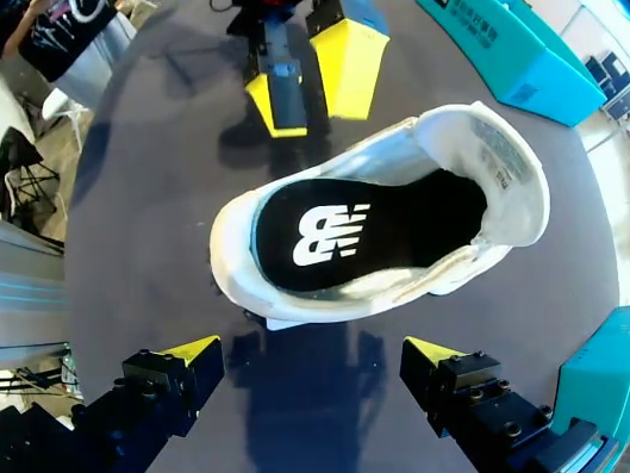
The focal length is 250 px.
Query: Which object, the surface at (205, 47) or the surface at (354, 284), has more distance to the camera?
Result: the surface at (205, 47)
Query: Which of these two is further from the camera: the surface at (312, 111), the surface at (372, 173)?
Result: the surface at (312, 111)
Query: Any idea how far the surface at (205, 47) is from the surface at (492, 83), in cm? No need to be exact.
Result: 45 cm
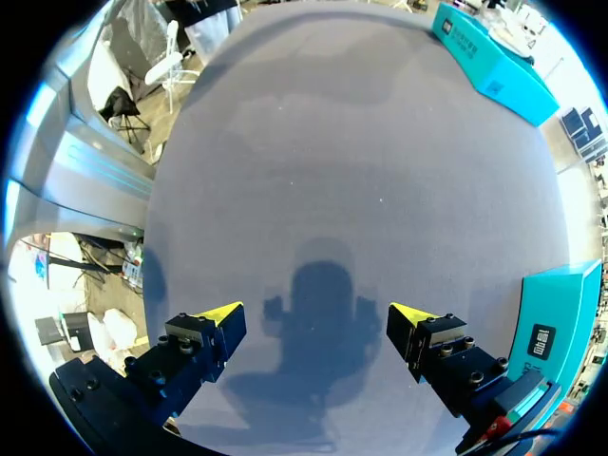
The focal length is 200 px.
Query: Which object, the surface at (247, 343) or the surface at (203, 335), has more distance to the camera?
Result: the surface at (247, 343)
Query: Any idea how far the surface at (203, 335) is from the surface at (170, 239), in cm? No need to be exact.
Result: 24 cm
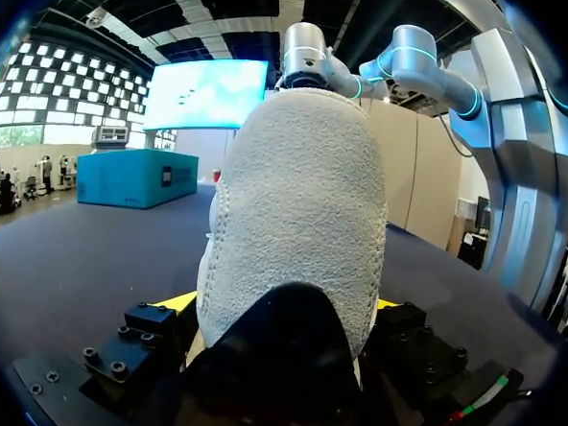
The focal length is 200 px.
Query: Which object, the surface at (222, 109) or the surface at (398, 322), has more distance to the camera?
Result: the surface at (222, 109)
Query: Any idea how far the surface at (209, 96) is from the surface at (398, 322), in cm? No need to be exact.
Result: 175 cm
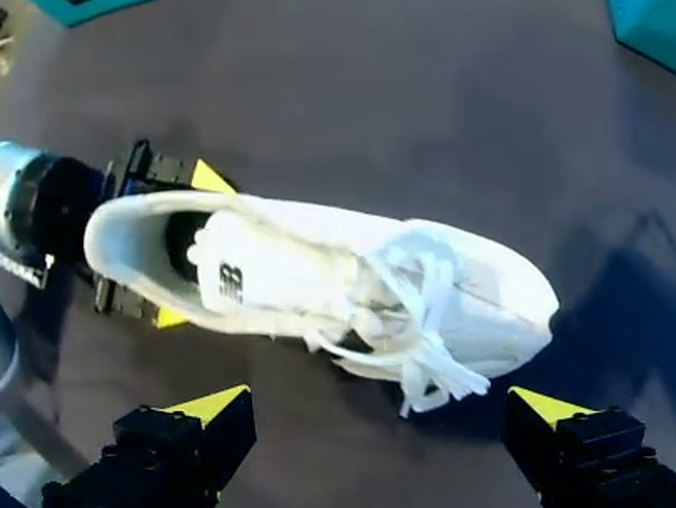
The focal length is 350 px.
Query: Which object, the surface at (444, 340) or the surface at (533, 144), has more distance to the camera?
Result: the surface at (533, 144)
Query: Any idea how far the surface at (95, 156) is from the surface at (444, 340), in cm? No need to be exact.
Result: 38 cm
